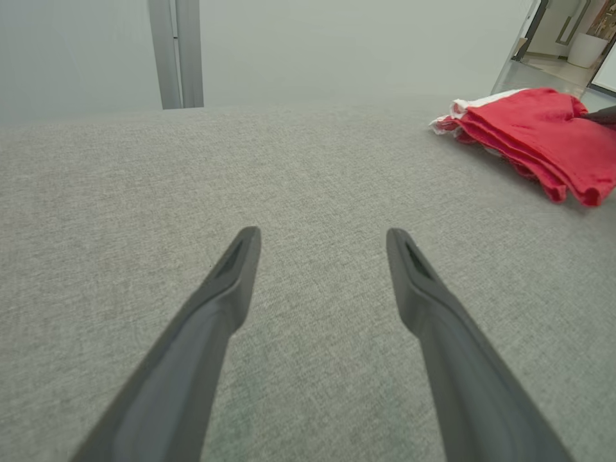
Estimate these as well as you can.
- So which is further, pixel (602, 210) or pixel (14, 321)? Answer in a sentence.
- I'd go with pixel (602, 210).
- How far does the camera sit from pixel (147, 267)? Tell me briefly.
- 148 mm or so.
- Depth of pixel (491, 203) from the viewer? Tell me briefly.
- Close to 239 mm.
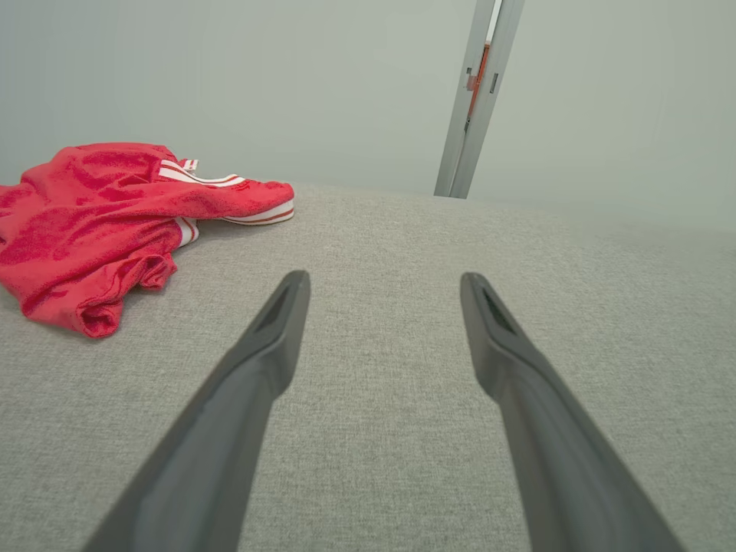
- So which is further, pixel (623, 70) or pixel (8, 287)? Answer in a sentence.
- I'd go with pixel (623, 70).
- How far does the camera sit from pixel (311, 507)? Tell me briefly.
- 174 mm or so.
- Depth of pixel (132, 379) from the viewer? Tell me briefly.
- Close to 211 mm.
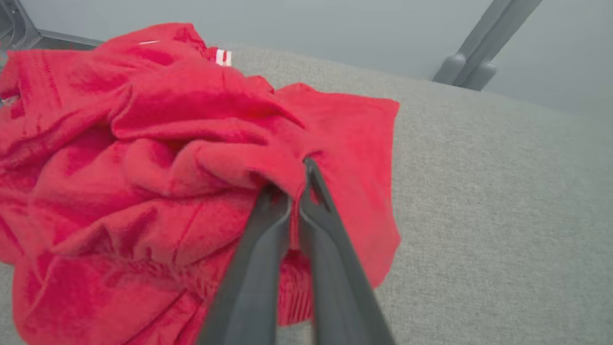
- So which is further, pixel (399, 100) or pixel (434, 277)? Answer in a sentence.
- I'd go with pixel (399, 100).
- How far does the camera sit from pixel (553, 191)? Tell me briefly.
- 274 mm or so.
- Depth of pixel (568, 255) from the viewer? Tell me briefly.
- Close to 240 mm.
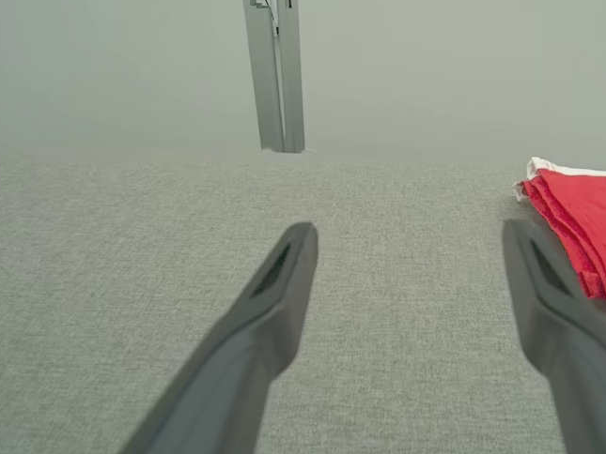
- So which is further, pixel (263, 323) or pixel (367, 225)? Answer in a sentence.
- I'd go with pixel (367, 225).
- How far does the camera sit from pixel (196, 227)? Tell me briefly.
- 353 mm or so.
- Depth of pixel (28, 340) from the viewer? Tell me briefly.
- Close to 276 mm.
